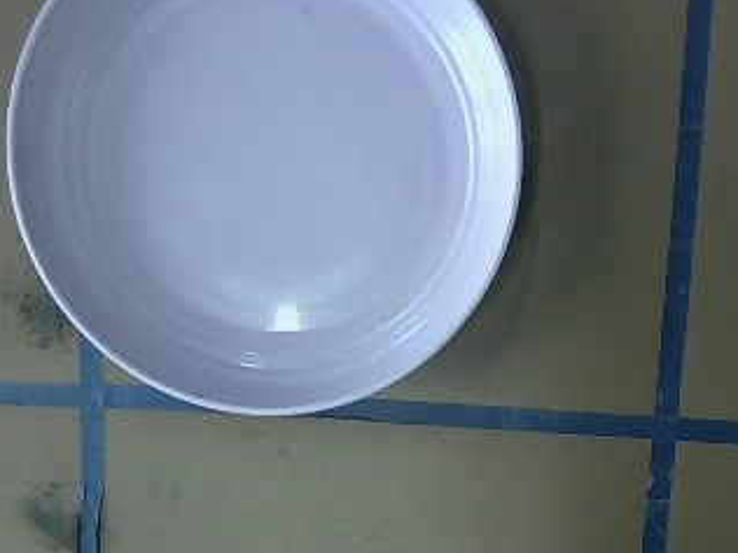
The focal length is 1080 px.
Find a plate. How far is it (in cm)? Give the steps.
Location: (265, 127)
Edge pixels: (8, 149), (521, 149)
Size in the image = 521 - 8 = 513 px
Real size ≈ 19.8 cm
Distance from the camera = focal length * real size / size in the image = 1080 * 19.8 / 513 = 41.7 cm
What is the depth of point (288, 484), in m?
0.457
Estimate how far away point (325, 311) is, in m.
0.443
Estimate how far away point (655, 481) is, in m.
0.451
